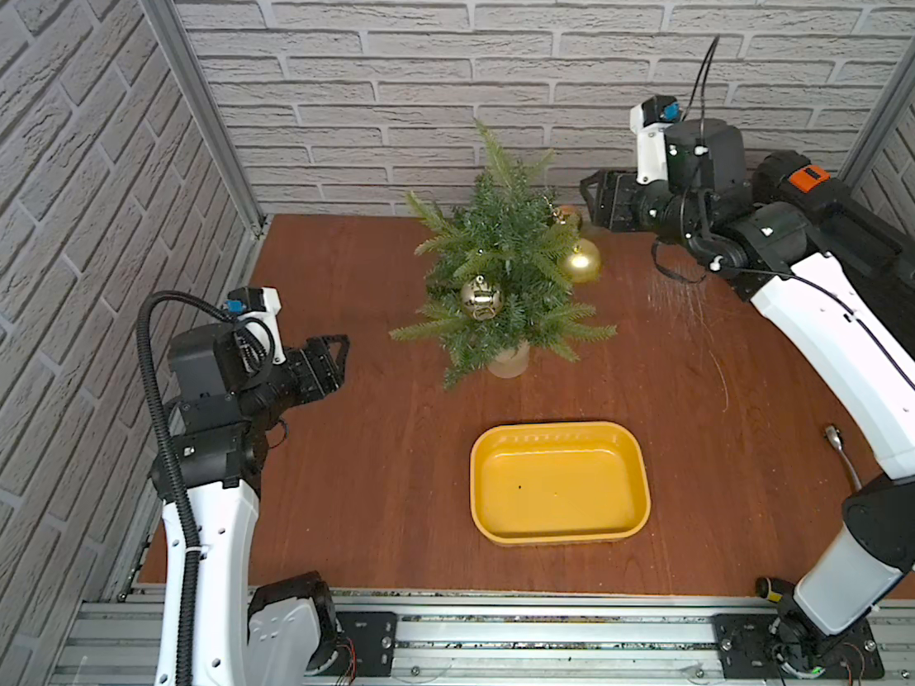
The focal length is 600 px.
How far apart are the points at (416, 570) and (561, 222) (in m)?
0.513
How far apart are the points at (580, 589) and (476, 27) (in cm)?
84.6
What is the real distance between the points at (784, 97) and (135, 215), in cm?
107.9
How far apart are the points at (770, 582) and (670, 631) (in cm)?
14.6
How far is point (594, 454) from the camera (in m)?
0.916
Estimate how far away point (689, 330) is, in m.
1.069
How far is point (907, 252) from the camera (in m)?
0.816
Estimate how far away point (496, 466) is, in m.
0.900
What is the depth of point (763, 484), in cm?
89.6
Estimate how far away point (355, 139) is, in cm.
113.1
